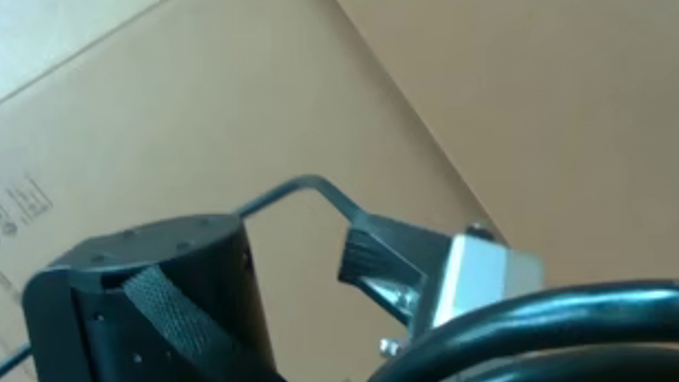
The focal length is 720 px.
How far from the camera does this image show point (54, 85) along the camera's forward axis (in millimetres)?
954

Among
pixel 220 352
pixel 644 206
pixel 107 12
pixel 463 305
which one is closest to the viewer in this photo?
pixel 463 305

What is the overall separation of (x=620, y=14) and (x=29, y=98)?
2.370ft

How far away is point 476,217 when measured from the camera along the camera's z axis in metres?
1.140

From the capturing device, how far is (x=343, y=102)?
3.569 feet

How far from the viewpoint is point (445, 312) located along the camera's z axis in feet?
0.523

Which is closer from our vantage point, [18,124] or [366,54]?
[18,124]

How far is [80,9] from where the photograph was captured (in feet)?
3.219

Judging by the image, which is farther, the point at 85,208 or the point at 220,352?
the point at 85,208

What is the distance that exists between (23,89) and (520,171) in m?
0.648

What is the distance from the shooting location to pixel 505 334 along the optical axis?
7.6 centimetres

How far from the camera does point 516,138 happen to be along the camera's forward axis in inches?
34.02

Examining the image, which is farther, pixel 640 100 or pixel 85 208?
pixel 85 208

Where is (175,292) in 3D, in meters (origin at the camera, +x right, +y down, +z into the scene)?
(-0.048, 0.030, 0.213)

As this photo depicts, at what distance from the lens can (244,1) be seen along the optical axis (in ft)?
3.493

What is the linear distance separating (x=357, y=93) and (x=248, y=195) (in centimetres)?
23.0

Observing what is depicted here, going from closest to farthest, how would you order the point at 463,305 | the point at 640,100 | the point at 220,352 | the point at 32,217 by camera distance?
1. the point at 463,305
2. the point at 220,352
3. the point at 640,100
4. the point at 32,217

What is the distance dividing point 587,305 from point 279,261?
966 millimetres

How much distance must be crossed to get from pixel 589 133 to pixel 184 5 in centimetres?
59.8

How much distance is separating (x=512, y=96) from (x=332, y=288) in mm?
400

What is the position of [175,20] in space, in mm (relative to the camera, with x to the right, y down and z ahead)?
(-231, -242, 1027)

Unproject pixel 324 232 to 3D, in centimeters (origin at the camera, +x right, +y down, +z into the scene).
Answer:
(-2.1, 6.1, 105.6)

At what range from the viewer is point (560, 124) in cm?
78.2
